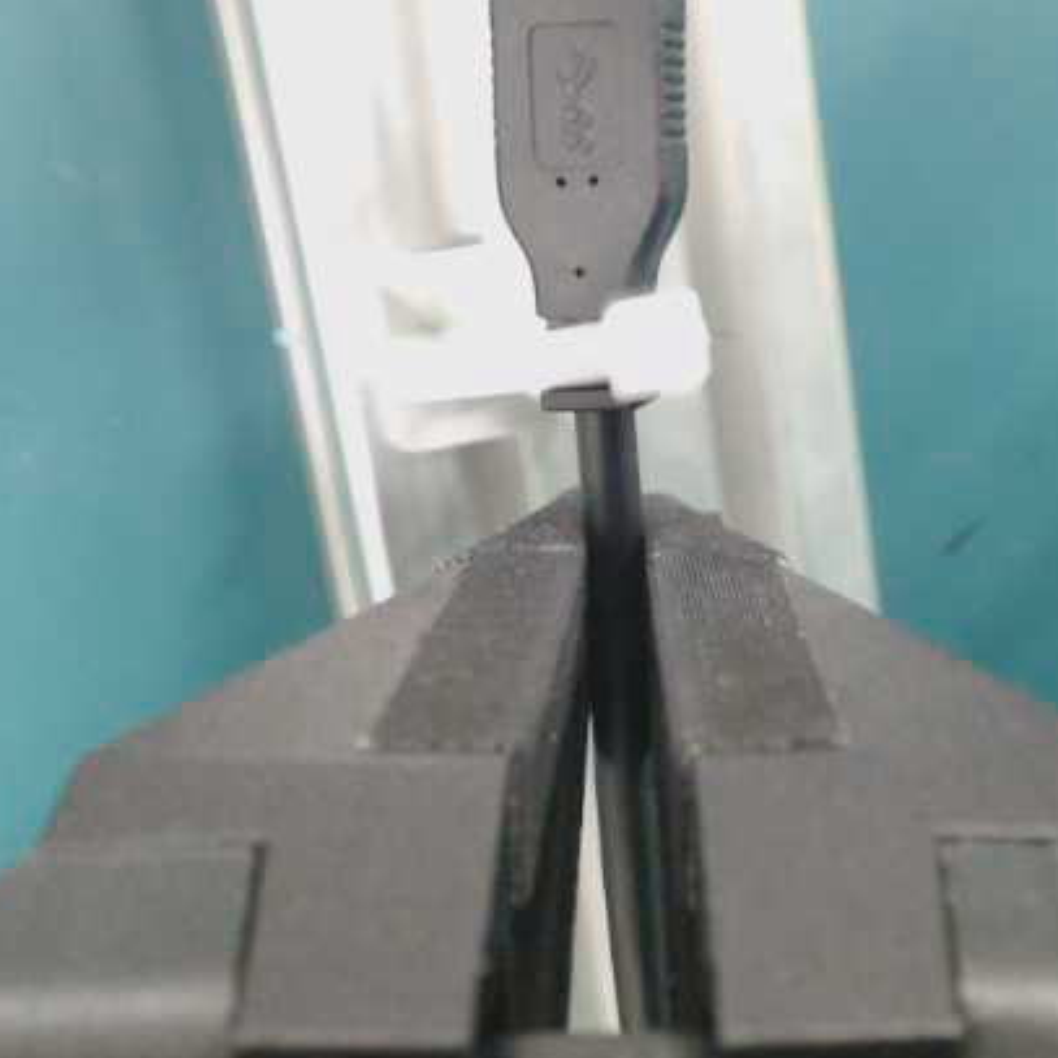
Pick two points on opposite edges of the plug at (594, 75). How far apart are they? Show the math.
Actual size ≈ 1.3 cm
Endpoints: (495, 78), (682, 74)
Size in the image = √((682 - 495)² + (78 - 74)²) = 187 px
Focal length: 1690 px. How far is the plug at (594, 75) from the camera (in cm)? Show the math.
Distance = focal length · actual size / size in the image = 1690 · 1.3 / 187 = 11.7 cm
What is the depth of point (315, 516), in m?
0.200
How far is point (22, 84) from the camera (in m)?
0.180
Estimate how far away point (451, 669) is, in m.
0.107
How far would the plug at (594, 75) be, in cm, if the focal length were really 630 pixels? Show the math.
Distance = focal length · actual size / size in the image = 630 · 1.3 / 187 = 4.4 cm
